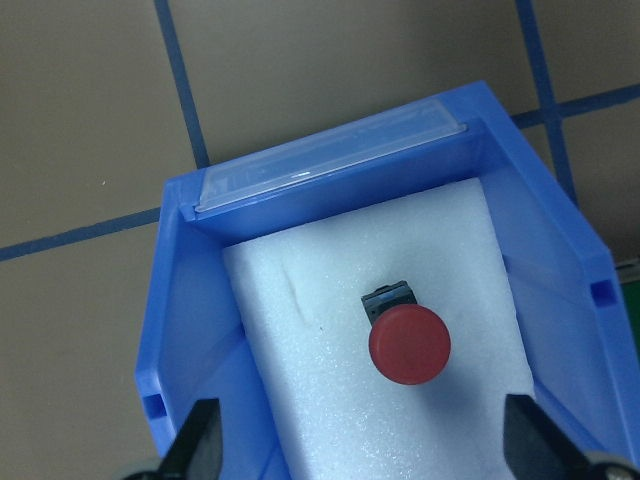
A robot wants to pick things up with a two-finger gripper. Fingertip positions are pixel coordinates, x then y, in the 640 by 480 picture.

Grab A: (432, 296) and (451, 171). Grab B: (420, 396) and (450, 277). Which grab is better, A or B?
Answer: B

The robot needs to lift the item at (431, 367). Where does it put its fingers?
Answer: [[350, 343], [462, 316]]

